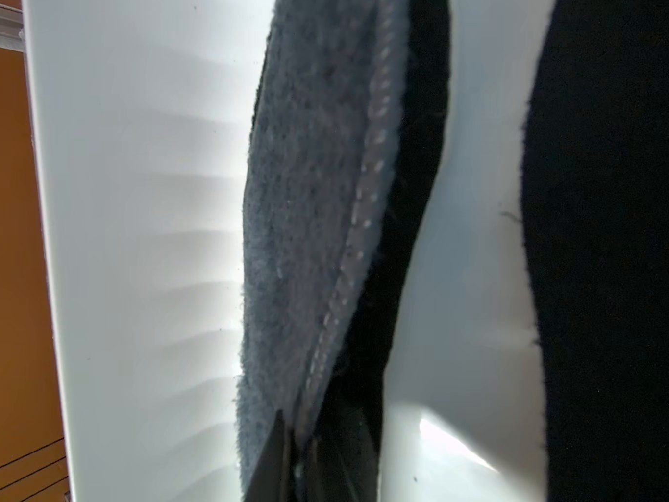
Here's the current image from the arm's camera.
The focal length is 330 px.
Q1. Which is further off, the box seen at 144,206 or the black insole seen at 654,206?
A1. box

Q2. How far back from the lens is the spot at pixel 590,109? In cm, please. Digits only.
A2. 6.6

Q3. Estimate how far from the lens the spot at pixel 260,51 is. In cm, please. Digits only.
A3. 12.8

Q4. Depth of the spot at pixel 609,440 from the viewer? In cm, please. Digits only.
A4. 7.2

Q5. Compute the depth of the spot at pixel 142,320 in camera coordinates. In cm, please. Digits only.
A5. 12.7

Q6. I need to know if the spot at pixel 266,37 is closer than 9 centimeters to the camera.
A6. No

